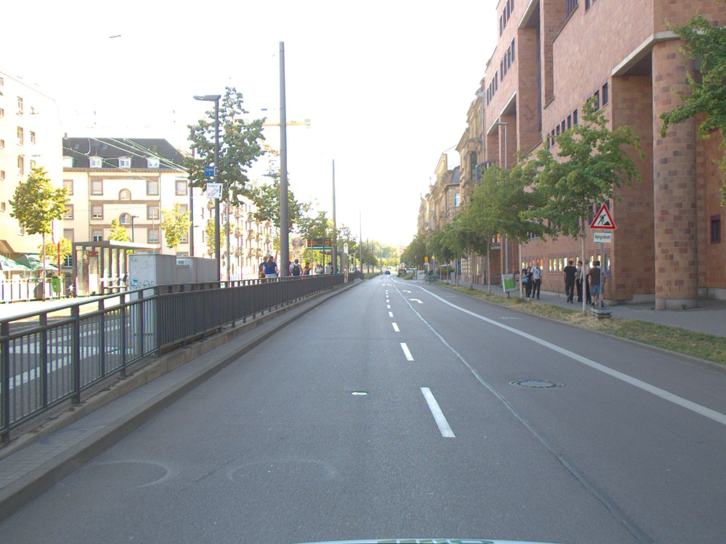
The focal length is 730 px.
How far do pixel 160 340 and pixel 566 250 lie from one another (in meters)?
28.6

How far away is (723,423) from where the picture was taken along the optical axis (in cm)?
757

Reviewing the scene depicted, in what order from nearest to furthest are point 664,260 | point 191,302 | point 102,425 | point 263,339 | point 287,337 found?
point 102,425 < point 191,302 < point 263,339 < point 287,337 < point 664,260

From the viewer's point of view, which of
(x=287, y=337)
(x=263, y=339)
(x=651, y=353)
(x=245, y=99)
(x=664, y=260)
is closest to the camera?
(x=651, y=353)

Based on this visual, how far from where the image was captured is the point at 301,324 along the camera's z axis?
821 inches

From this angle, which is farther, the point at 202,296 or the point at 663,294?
the point at 663,294

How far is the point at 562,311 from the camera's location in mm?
25733

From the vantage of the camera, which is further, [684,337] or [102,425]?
[684,337]

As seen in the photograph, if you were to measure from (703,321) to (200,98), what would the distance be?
13.7 m

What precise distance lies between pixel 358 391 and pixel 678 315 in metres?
15.0

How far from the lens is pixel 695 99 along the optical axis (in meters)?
13.3

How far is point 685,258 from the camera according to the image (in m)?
23.2

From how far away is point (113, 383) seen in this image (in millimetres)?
8368

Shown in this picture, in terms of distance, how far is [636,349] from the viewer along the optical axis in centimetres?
1464

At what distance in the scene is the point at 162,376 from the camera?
9842 mm

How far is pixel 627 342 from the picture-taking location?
635 inches

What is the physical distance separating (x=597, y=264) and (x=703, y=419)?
20734 millimetres

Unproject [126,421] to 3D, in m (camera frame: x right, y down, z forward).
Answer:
(-2.22, 1.34, 7.01)

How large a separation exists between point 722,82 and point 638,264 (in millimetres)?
16383

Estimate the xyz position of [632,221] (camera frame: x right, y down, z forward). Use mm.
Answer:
(10404, -1882, 27799)

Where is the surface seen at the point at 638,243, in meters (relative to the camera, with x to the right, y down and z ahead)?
(10.60, -1.04, 27.76)

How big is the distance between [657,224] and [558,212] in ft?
12.0

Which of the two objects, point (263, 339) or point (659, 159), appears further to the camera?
point (659, 159)
